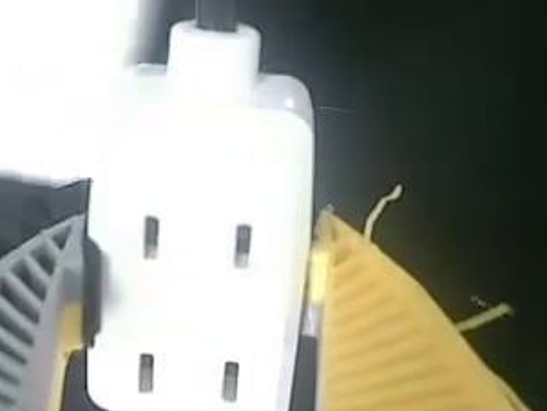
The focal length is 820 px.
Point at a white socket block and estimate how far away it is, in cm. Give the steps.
Location: (201, 183)
Endpoints: (89, 211), (311, 233)
Apparent size = sqrt((311 - 89)^2 + (233 - 211)^2) = 223 px
Actual size ≈ 3.3 cm
Distance = focal length * actual size / apparent size = 820 * 3.3 / 223 = 12.1 cm
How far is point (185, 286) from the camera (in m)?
0.12
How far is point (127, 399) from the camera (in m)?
0.13
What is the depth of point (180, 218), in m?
0.12
